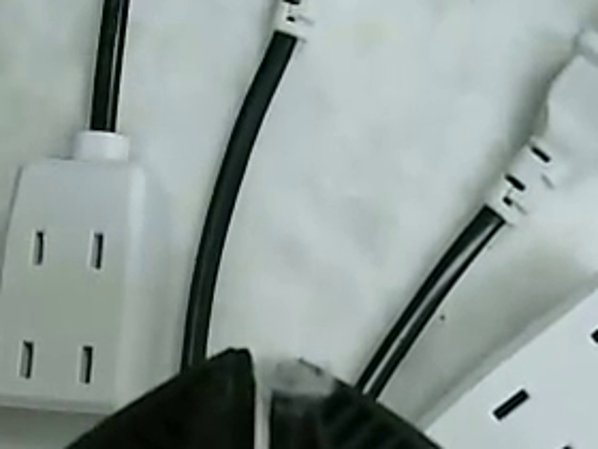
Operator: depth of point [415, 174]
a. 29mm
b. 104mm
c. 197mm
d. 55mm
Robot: c
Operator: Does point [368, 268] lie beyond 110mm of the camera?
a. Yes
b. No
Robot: a
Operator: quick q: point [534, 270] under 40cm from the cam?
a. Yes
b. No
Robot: a
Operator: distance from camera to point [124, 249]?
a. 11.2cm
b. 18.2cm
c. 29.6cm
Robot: b
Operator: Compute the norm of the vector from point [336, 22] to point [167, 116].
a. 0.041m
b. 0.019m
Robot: a
